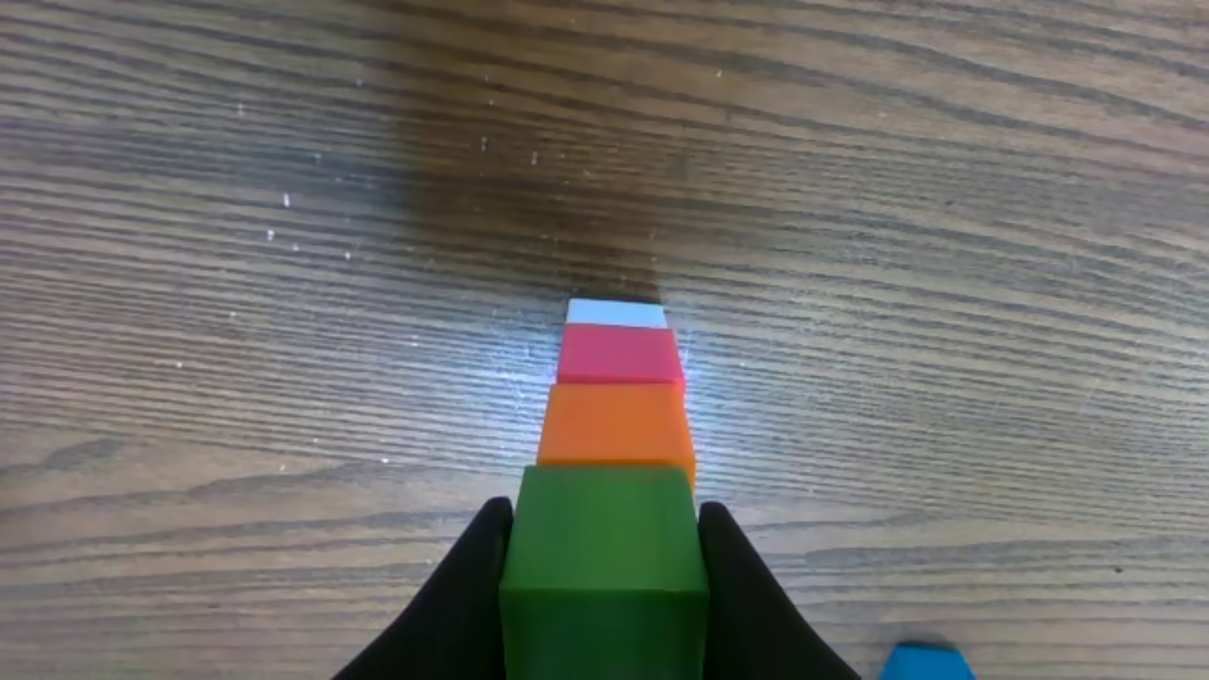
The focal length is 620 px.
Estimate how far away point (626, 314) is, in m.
0.161
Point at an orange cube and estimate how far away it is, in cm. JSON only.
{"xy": [614, 424], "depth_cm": 11.1}
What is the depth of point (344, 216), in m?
0.161
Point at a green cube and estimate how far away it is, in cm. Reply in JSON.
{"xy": [601, 586], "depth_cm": 7.9}
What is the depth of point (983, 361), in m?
0.177
